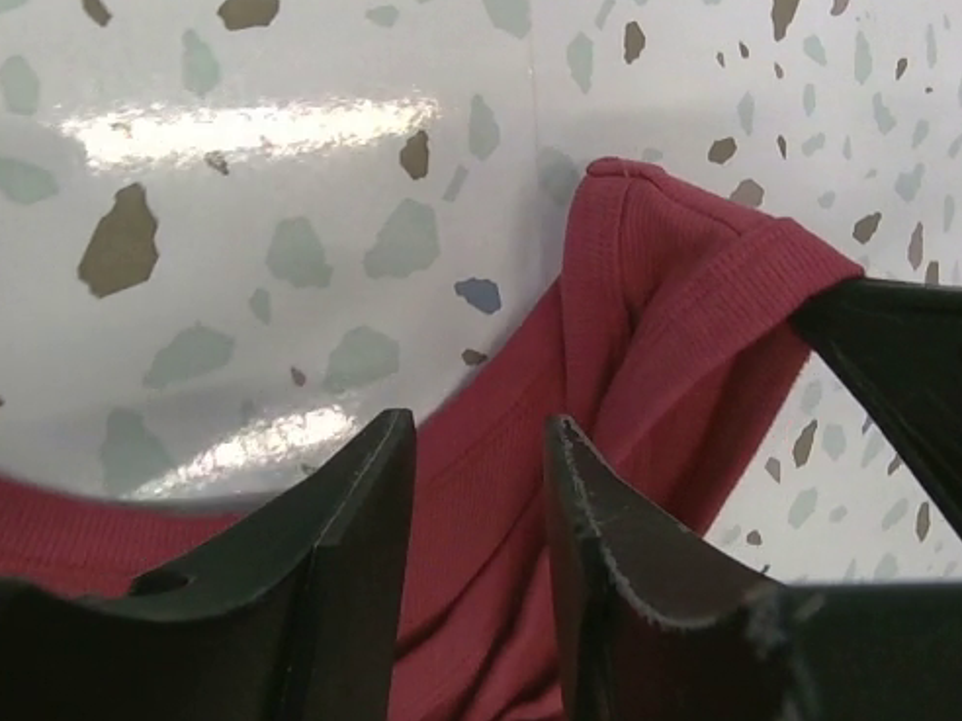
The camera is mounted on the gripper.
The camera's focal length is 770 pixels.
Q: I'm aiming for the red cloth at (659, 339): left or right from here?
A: right
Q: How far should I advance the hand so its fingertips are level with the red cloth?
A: 3.7 centimeters
